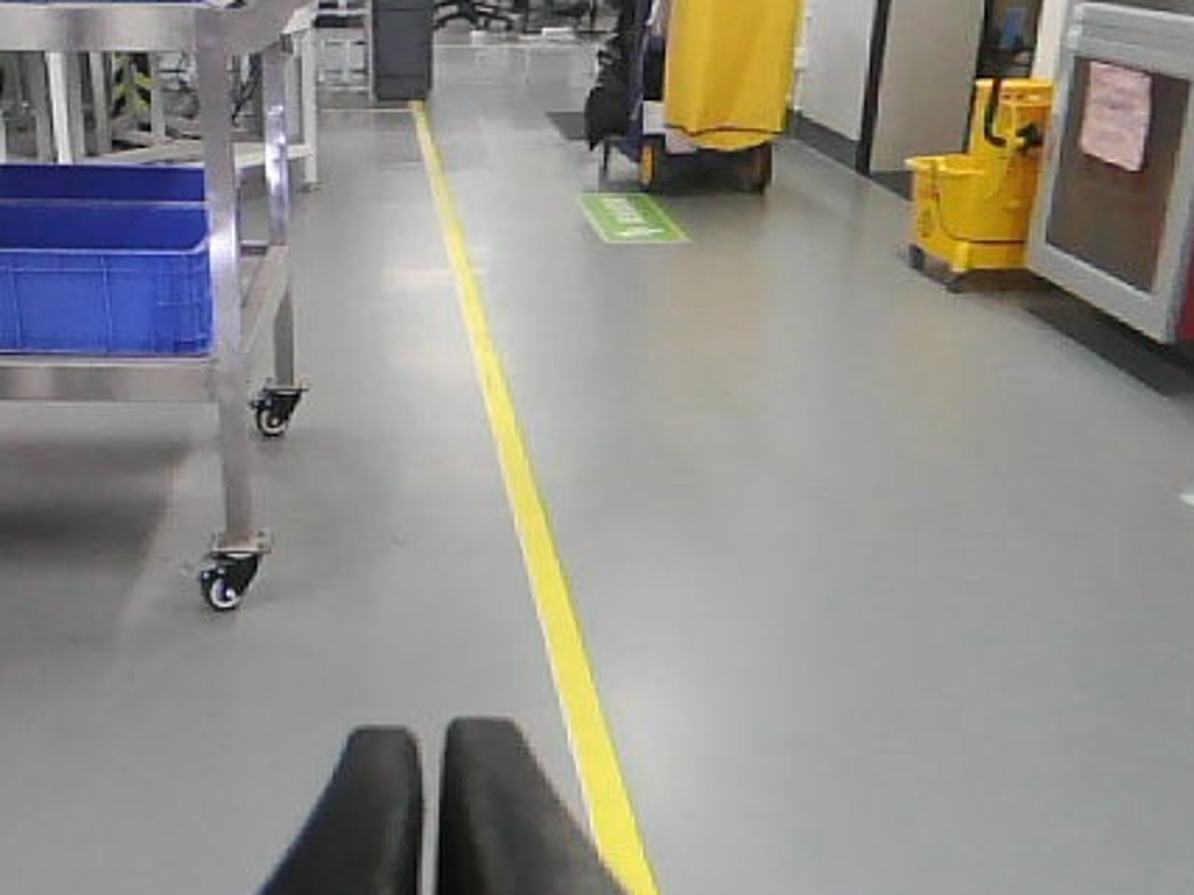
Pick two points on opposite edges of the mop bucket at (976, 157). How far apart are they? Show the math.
True span ≈ 53.1 cm
Endpoints: (957, 275), (990, 80)
Span in pixels = √((990 - 957)² + (275 - 80)²) = 198 px
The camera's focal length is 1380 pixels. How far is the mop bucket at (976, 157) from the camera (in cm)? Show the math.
Distance from the camera = focal length × true span / span in pixels = 1380 × 53.1 / 198 = 370.1 cm
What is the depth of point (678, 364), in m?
3.29
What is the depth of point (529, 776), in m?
0.10
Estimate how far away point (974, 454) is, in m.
2.80
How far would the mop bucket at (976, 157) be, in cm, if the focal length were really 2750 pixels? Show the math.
Distance from the camera = focal length × true span / span in pixels = 2750 × 53.1 / 198 = 737.5 cm
